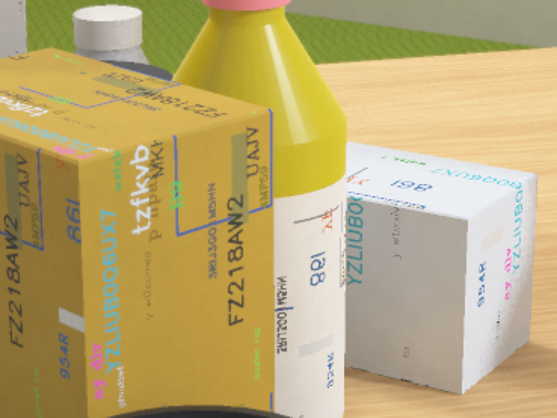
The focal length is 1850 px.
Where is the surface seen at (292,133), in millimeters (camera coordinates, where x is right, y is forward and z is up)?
(5, 618, 25)

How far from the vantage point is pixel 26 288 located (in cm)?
45.7

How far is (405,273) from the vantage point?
728 mm

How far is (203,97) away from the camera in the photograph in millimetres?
482

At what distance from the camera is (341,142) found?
63.7 centimetres

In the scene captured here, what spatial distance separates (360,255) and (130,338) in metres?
0.291

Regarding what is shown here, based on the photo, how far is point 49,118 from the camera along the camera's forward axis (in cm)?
46.4

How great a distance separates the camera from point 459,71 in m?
1.196

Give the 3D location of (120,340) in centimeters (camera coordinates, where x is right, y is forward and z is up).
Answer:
(-3.9, 45.2, -3.2)

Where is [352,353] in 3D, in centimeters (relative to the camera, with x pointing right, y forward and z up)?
(3.0, 75.2, -5.9)

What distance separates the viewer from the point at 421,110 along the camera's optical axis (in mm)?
1111

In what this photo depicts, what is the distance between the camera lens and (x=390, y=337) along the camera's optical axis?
740mm

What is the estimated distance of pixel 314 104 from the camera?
627mm
